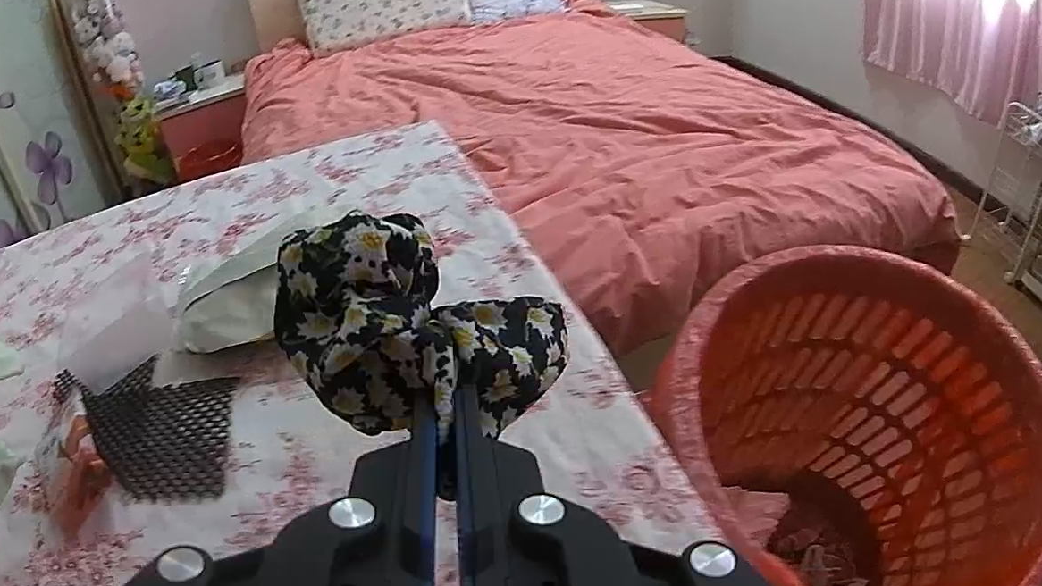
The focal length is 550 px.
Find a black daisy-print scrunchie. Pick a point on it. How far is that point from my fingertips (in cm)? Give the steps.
Where the fingertips would meet: pixel (450, 425), depth ≈ 12.9 cm
Black daisy-print scrunchie: pixel (414, 334), depth ≈ 11.4 cm
Ahead = object depth - fingertip depth = 11.4 - 12.9 = -1.5 cm
Right of the fingertips ≈ -0.8 cm
Down from the fingertips ≈ -2.4 cm
Total distance = √(ahead² + right² + down²) = √((-1.5)² + (-0.8)² + (-2.4)²) = 2.9 cm
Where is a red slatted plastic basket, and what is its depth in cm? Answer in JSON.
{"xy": [887, 441], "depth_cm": 33.3}
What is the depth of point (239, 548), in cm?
20.3
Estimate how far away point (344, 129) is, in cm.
135.1
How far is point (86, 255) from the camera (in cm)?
44.5
